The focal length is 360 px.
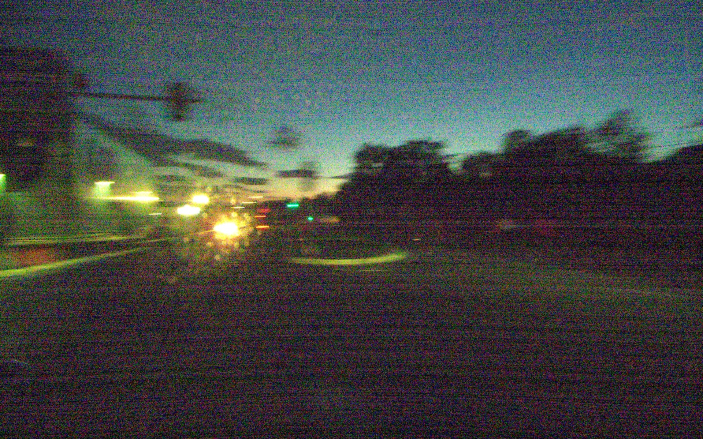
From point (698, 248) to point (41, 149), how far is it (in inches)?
1940

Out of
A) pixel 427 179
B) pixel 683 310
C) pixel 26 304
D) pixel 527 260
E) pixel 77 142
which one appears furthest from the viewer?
pixel 427 179

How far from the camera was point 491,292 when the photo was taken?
24.4ft

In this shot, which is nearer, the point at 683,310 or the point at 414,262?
the point at 683,310

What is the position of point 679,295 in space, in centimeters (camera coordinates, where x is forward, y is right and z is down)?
(756, 690, 140)

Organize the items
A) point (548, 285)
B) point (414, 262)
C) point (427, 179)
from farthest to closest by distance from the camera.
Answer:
point (427, 179) → point (414, 262) → point (548, 285)

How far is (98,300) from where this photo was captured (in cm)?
698

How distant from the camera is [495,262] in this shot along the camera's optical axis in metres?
13.0

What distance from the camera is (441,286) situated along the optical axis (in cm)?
803

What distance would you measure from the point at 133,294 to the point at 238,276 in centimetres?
259

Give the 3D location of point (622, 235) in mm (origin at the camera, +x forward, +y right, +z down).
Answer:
(20784, 15645, 540)

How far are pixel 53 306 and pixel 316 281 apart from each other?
506cm

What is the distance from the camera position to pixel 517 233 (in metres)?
25.2

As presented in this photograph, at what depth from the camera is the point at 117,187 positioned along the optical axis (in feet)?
155

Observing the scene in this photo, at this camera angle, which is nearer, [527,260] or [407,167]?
[527,260]

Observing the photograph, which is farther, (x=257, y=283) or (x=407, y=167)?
(x=407, y=167)

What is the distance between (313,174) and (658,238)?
53.7ft

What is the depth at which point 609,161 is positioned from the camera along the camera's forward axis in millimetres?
23200

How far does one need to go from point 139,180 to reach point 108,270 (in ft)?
177

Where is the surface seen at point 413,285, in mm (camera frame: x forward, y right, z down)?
(8125, 1398, 1299)

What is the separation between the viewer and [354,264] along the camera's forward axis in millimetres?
11453

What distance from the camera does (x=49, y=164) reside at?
34.8 metres

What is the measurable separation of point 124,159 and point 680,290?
58.2 m
